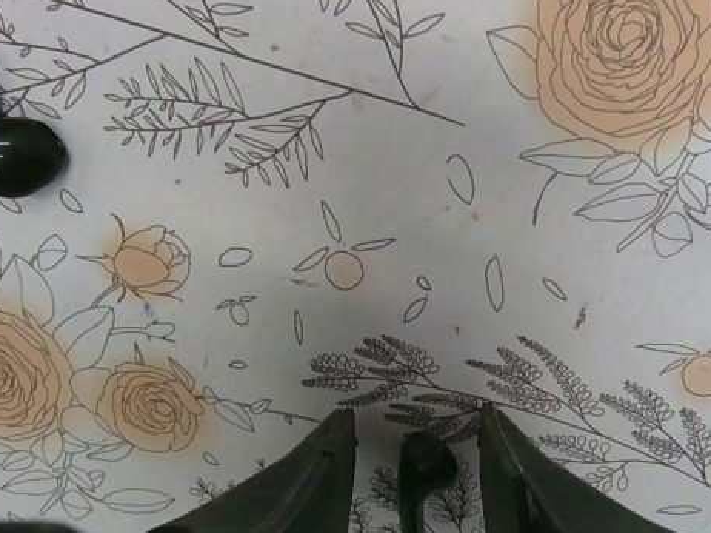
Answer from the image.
Along the gripper's forward direction, how far do the fingertips have left to the seated earbud at column 16, row 154? Reply in plain English.
Answer: The fingertips would draw level with the seated earbud at column 16, row 154 after a forward move of 2.9cm.
